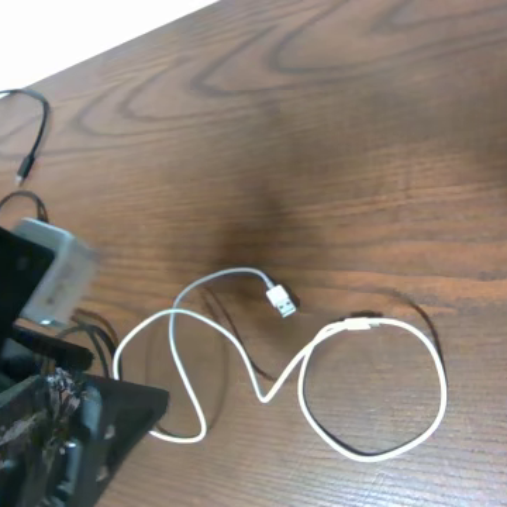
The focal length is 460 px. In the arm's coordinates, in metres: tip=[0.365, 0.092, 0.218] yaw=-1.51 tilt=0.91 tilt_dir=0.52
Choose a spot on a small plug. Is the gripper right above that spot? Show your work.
Small plug: pixel (278, 297)
Where the gripper would land: (457, 421)
Offset right in the image: about -0.120 m
Offset up in the image: about 0.090 m
Image right, in the arm's axes = (cos(yaw), sin(yaw)) = (cos(-1.51), sin(-1.51)) = (0.061, -0.998)
Image up, in the arm's axes = (-sin(yaw), cos(yaw)) = (0.998, 0.061)
Move = offset right * image right + offset up * image up = -0.120 * (0.061, -0.998) + 0.090 * (0.998, 0.061) = (0.083, 0.125) m
Target = tip + move = (0.365, 0.092) + (0.083, 0.125) = (0.448, 0.217) m
Length of the move = sqrt(0.083^2 + 0.125^2) = 0.150 m
Lined up (within 0.02 m)? 0.150 >= 0.02, so no
